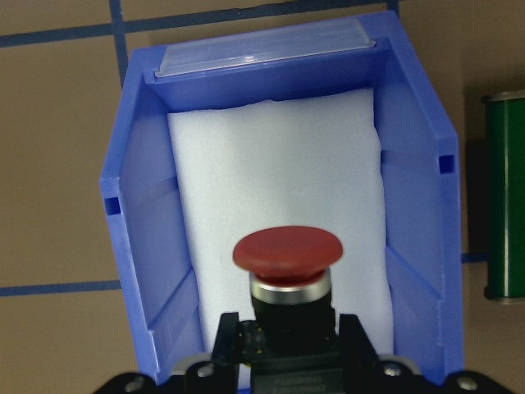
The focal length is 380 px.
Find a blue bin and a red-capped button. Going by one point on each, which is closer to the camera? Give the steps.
Blue bin: at (135, 205), depth: about 24.0 cm
Red-capped button: at (287, 250), depth: about 14.1 cm
Depths: 14.1 < 24.0
Answer: red-capped button
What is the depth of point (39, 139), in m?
0.353
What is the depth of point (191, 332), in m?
0.315
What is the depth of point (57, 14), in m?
0.334
